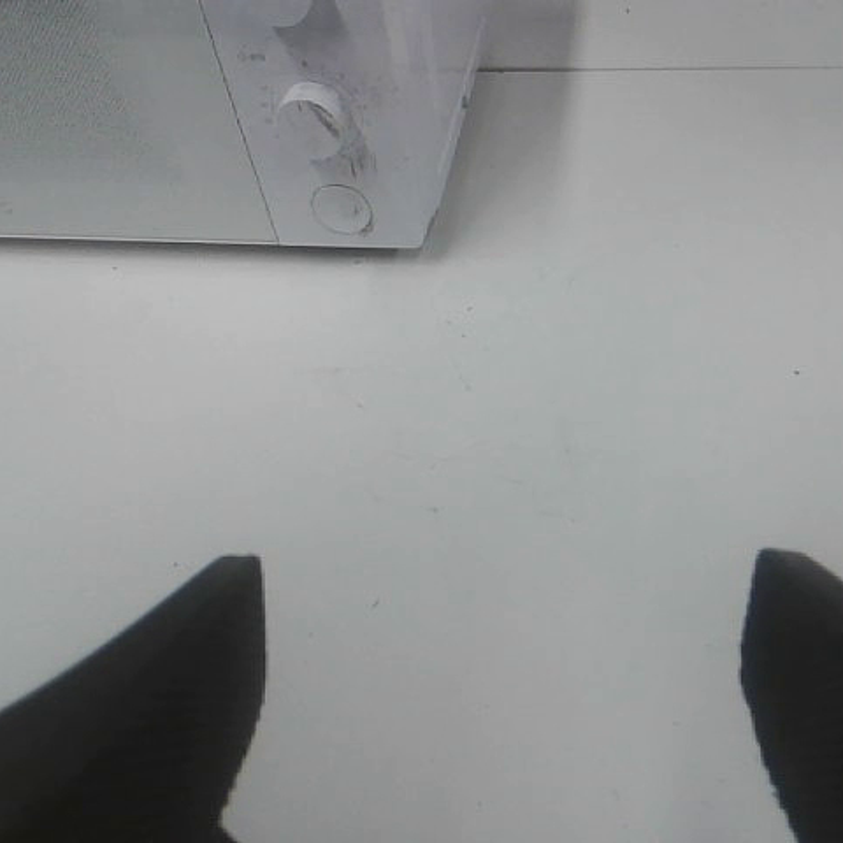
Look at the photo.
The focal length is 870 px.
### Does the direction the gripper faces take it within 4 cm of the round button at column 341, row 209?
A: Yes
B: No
B

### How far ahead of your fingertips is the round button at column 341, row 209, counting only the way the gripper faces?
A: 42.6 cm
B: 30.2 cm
A

